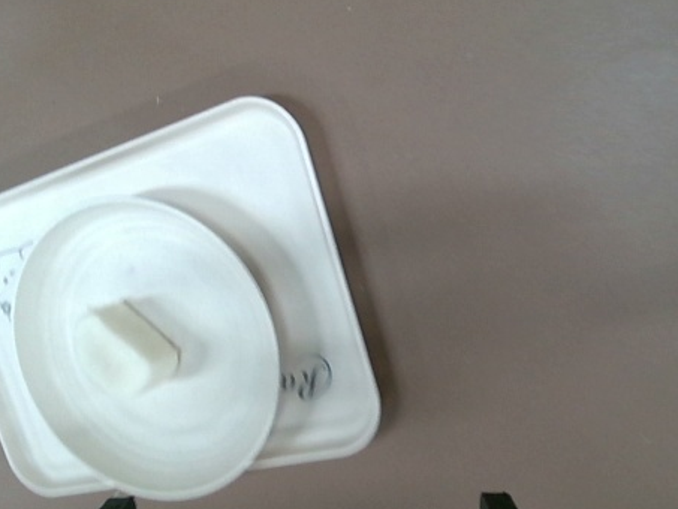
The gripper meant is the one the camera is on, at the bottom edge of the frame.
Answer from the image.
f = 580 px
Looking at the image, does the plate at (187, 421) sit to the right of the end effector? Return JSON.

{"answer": false}

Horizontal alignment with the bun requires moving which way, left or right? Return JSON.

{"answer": "left"}

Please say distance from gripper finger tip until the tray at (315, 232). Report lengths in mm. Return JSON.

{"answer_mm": 207}

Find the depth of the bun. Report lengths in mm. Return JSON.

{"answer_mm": 356}

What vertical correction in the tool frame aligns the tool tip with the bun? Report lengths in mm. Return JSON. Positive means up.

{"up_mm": 6}

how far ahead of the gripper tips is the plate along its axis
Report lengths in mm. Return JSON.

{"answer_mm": 234}

